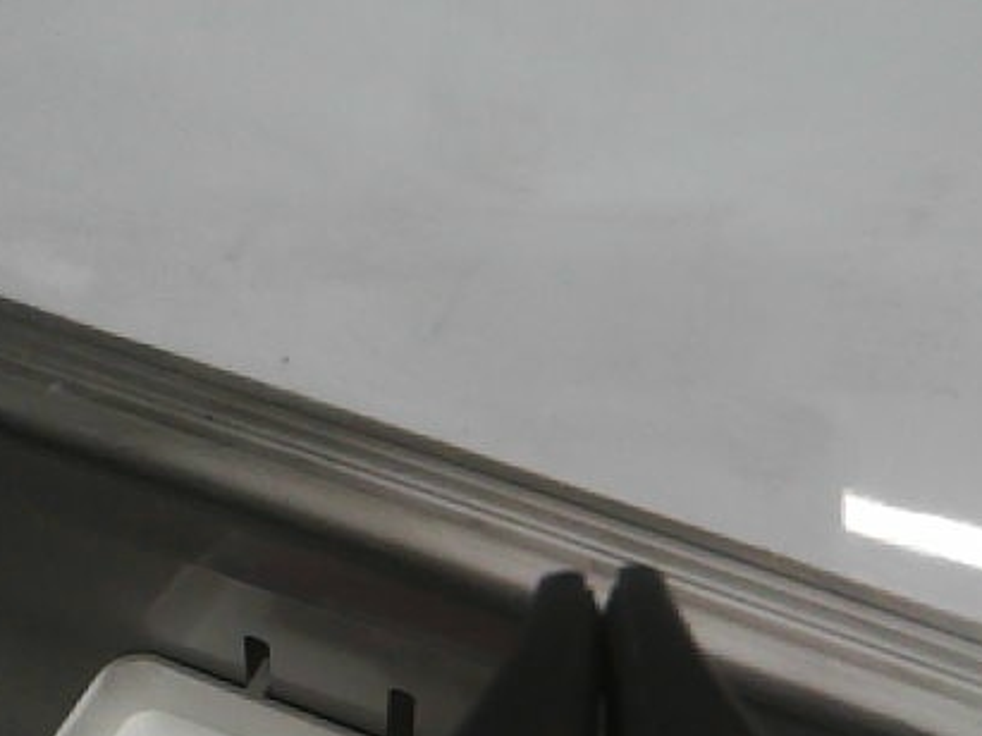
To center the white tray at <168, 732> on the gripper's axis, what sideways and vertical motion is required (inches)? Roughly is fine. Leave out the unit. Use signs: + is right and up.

-4, -5

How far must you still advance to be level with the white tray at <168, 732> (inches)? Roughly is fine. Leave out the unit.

6

